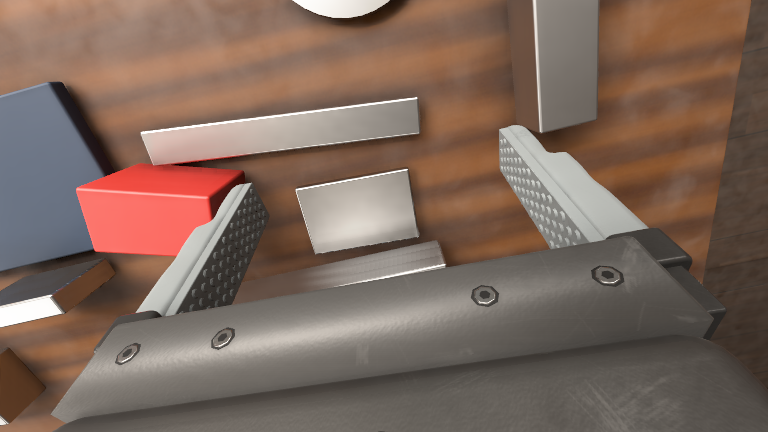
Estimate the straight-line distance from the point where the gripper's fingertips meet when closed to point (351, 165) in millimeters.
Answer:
110

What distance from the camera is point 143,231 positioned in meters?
0.212

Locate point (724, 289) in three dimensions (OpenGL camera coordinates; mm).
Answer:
(1261, -272, -1230)

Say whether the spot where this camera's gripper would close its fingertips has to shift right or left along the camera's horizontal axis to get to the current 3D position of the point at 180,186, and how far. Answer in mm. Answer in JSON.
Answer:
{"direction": "left", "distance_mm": 128}

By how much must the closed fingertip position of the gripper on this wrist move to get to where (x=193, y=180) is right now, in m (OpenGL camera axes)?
(-0.126, 0.006, -0.075)

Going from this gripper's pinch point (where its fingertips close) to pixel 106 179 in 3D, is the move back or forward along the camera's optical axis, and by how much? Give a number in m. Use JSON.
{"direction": "forward", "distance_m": 0.065}

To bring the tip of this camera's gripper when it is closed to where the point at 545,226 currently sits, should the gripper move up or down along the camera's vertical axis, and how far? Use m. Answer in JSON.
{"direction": "down", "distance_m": 0.022}

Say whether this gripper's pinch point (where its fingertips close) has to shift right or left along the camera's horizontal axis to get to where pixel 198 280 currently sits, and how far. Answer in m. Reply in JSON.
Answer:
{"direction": "left", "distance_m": 0.055}

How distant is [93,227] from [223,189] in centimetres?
8.1

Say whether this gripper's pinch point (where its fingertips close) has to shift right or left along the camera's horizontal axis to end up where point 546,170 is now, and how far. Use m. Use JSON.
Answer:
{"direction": "right", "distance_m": 0.056}

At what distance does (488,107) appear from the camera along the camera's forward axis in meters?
0.241

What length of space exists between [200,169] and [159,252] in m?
0.068

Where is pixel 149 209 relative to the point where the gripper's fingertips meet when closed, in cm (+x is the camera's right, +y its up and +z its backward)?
(-14.1, -1.4, -5.4)

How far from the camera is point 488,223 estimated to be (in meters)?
0.279

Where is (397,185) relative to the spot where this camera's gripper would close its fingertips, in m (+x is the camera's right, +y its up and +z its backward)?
(0.014, 0.005, -0.104)

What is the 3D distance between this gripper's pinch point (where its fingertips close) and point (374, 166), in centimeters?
10.8

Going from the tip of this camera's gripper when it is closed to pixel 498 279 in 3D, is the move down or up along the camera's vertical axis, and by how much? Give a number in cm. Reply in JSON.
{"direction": "down", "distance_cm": 3.0}

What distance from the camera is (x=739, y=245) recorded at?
45.47 inches

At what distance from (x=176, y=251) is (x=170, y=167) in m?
0.071

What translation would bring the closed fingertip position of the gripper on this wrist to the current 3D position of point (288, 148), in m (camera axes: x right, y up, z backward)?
(-0.066, 0.031, -0.090)
